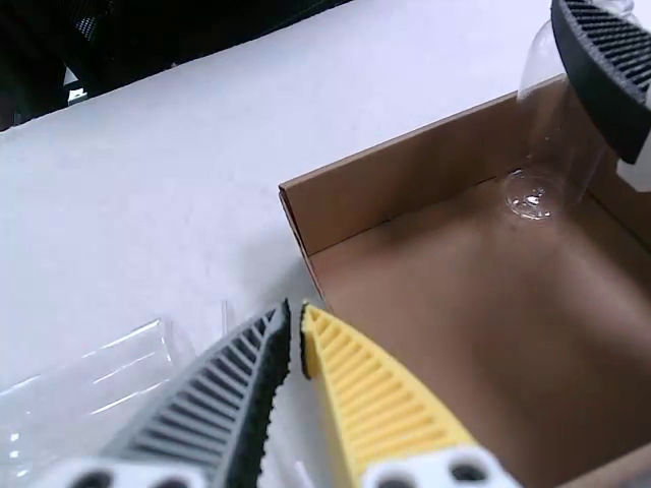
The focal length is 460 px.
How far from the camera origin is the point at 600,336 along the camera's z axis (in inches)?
9.00

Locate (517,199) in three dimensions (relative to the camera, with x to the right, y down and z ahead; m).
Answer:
(0.120, -0.023, 0.274)

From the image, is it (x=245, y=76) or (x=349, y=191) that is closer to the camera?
(x=349, y=191)

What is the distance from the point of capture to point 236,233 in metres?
0.30

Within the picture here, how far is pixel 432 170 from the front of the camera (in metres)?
0.26

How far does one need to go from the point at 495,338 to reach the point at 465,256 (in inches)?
1.94

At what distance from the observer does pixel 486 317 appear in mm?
238

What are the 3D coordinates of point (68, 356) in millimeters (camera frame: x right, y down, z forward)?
(-141, 67, 266)

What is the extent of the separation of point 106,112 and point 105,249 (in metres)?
0.16

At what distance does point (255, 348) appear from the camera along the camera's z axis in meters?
0.11

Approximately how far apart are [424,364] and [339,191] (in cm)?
9.7

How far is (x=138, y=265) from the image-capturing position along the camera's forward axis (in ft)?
0.97

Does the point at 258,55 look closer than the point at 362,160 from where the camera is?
No

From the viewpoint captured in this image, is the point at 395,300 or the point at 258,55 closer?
the point at 395,300

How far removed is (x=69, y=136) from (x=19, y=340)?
0.626 ft

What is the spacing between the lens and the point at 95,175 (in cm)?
35.6

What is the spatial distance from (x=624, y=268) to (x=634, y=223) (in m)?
0.03

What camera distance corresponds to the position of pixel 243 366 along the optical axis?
106 mm

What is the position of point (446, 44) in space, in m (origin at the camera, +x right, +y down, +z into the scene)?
(0.107, -0.160, 0.380)

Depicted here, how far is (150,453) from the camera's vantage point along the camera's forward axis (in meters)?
0.08

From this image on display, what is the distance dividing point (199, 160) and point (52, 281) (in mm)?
129
